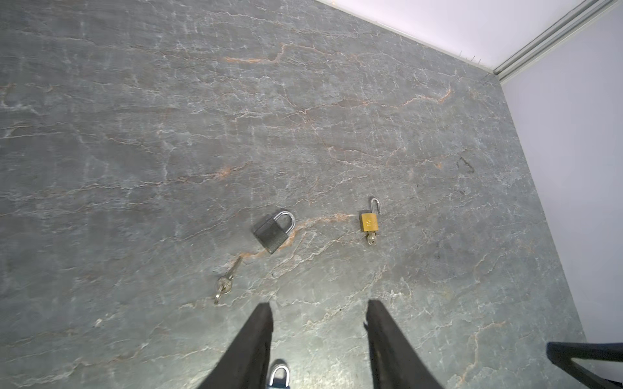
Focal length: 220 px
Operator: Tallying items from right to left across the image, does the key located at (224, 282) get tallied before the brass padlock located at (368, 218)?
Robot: No
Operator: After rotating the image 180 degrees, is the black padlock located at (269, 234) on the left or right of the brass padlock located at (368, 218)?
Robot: Right
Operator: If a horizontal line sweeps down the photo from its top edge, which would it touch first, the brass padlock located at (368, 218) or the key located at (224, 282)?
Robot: The brass padlock
